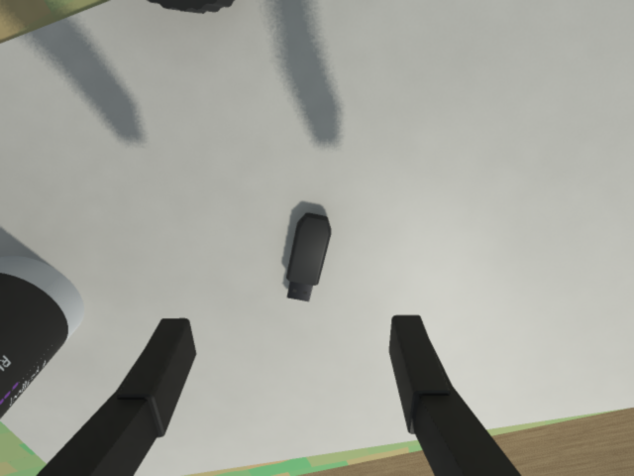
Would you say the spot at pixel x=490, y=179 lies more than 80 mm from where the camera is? Yes.
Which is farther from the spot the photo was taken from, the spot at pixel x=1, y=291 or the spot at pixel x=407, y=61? The spot at pixel x=1, y=291.
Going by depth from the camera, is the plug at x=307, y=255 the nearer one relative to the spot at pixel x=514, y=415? Yes.
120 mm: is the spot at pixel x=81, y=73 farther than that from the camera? Yes.
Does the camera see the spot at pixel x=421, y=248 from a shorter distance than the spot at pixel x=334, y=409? Yes.
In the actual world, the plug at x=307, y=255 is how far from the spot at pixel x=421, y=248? 57 mm.
